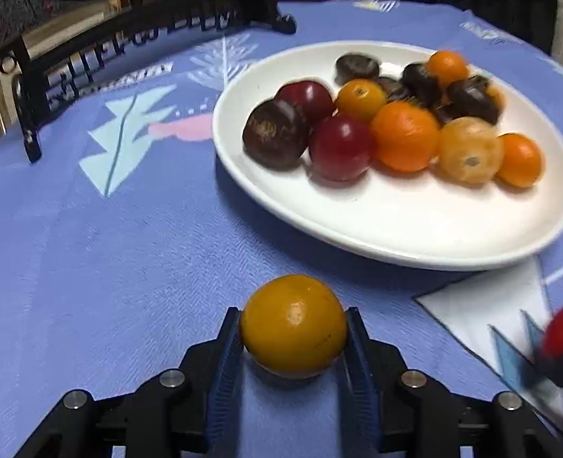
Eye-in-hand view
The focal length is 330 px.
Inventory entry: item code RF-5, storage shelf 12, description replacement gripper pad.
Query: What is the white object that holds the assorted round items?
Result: It is a white plate or shallow bowl.
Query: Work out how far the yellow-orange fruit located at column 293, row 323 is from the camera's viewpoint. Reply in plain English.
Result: I'd say 97 millimeters.
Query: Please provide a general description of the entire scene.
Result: A black gripper is positioned around a single yellow-orange, round fruit resting on a blue patterned cloth. Behind it is a white dish holding an assortment of round items in orange, dark red and dark brown. A black object with a row of bars is visible at the upper left.
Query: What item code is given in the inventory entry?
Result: RF-5
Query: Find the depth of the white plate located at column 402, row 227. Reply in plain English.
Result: Estimated at 167 millimeters.
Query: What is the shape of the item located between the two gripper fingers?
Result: The item is round, resembling a ball.
